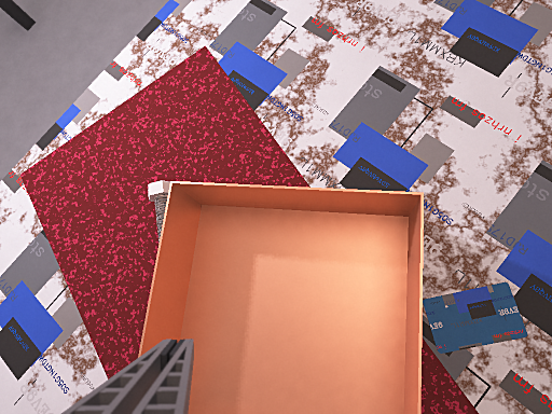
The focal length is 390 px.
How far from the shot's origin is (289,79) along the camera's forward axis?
0.502m

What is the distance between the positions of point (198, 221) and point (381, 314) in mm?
233

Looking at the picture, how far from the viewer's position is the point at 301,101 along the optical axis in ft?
1.607

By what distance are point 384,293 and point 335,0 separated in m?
0.388

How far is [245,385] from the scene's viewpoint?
1.342 ft

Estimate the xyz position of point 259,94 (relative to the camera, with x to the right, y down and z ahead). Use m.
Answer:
(-0.022, -0.147, 0.504)

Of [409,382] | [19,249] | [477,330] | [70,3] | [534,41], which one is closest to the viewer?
[409,382]

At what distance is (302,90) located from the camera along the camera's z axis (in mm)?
494

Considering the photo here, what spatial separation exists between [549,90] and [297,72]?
0.291 metres

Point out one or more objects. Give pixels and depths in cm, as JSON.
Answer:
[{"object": "card", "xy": [474, 318], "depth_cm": 38.8}, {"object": "bin", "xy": [292, 298], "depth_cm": 42.4}]

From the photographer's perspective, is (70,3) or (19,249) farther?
(70,3)

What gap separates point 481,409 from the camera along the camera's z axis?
0.367 m

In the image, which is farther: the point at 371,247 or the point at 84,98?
the point at 84,98

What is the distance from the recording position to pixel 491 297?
390mm

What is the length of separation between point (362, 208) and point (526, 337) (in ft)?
0.655

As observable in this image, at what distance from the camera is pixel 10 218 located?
0.526m

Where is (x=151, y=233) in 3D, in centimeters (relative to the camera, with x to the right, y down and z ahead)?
(-15.5, 3.3, 48.0)

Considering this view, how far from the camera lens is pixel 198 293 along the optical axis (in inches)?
17.52
